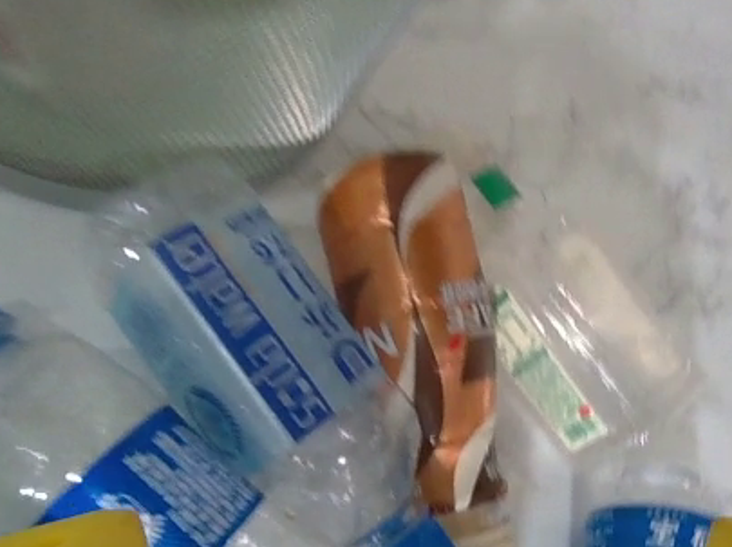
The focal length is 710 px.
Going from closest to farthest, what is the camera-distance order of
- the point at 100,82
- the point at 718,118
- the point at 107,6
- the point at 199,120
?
the point at 107,6, the point at 100,82, the point at 199,120, the point at 718,118

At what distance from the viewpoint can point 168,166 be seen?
254 millimetres

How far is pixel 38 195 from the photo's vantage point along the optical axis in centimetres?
26.9

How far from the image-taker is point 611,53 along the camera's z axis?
1.515 feet

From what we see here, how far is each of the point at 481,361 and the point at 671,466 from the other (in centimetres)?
14.2

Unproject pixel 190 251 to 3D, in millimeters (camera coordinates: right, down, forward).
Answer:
(-54, -6, 224)

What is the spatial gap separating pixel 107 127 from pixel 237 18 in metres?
0.07

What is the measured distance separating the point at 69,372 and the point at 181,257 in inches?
1.89

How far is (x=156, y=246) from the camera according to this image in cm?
22.2

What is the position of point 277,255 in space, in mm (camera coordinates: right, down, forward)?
(-29, -5, 237)

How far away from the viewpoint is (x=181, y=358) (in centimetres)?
22.2

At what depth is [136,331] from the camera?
234mm

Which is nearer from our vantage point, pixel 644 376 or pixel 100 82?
pixel 100 82

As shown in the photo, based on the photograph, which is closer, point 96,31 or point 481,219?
point 96,31

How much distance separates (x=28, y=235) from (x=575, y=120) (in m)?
0.30

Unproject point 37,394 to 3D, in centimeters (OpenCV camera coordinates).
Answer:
(-9.7, 3.6, 21.4)

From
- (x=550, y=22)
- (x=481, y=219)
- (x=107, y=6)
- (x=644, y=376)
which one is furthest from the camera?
(x=550, y=22)

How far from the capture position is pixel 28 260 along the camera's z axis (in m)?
0.26

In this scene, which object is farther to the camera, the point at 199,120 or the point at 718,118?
the point at 718,118

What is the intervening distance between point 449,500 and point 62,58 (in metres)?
0.18

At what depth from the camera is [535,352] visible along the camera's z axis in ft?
0.94

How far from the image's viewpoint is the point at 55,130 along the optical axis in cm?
23.4

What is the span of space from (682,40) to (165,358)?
0.45 metres
